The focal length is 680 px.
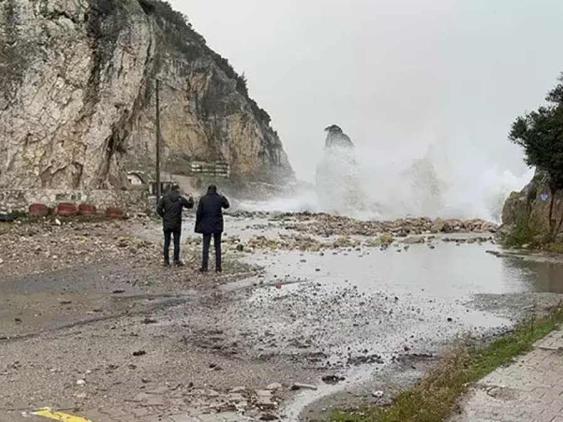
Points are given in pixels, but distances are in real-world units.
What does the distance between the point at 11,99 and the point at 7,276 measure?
1911 cm

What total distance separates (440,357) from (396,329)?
1710 millimetres

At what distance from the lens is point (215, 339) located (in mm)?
8779

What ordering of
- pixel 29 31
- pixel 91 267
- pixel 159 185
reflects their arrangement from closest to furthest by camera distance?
pixel 91 267 → pixel 29 31 → pixel 159 185

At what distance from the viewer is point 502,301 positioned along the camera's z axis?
11.9 meters

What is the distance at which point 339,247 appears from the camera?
2395 centimetres

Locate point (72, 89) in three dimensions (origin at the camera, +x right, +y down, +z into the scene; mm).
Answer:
(-10191, -5948, 33661)

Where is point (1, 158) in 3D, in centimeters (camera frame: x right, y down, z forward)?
(-1247, -234, 3091)

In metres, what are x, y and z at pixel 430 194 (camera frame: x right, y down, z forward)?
(12.63, -1.43, 57.38)

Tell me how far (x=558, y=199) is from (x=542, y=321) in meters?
13.7

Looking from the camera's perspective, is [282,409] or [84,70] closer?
[282,409]

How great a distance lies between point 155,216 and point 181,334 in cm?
2897

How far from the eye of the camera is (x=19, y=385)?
6.60 m

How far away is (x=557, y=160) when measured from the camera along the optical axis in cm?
2062

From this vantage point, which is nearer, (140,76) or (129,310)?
(129,310)

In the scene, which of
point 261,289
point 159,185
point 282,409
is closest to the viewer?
point 282,409

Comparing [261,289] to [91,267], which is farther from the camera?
[91,267]

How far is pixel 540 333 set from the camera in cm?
822

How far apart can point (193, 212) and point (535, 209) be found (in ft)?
103

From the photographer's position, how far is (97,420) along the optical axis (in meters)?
5.60

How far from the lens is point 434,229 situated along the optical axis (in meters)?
34.4

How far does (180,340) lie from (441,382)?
12.3 ft

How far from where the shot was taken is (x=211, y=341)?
8.69 metres
